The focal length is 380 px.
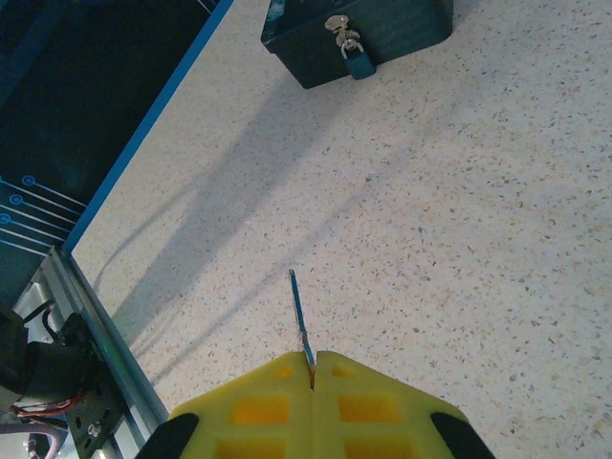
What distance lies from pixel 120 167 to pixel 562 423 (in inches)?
27.24

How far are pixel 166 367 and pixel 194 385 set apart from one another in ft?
0.160

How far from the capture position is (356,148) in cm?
35.1

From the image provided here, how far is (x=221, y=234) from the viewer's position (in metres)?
0.412

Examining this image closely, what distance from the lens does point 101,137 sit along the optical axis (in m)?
0.661

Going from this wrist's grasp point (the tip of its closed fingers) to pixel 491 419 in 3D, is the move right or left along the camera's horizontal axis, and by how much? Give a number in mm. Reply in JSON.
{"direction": "right", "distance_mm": 104}

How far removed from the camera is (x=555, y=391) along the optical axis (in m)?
0.200

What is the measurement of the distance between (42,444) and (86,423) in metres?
0.099

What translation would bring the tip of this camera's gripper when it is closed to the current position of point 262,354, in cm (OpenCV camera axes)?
(-4.0, 6.8, 22.5)

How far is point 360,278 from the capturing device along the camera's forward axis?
0.294 metres

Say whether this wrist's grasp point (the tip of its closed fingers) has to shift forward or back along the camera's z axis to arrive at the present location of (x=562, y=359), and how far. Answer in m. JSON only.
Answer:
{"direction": "forward", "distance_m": 0.111}

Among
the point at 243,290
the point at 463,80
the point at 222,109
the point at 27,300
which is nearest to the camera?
the point at 463,80

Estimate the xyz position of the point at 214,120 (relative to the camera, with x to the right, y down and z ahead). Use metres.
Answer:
(-0.129, -0.158, 0.519)

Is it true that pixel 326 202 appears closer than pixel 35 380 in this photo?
Yes

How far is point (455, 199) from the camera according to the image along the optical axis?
0.275 m

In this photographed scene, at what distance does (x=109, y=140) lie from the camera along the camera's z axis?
26.41 inches

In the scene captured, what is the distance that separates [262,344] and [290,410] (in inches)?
10.48

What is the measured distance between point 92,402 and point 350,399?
44.4cm

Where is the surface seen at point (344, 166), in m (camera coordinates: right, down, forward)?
(0.035, -0.062, 0.349)

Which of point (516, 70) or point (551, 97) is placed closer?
point (551, 97)

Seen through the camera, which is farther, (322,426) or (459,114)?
(459,114)

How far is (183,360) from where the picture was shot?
0.368 meters

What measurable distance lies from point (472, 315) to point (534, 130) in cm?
13.8

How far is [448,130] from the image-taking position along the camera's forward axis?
0.989ft

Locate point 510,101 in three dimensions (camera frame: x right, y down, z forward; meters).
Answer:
(0.154, -0.100, 0.281)

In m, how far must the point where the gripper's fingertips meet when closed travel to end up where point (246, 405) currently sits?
0.025

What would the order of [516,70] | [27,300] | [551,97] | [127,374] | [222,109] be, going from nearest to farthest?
1. [551,97]
2. [516,70]
3. [127,374]
4. [222,109]
5. [27,300]
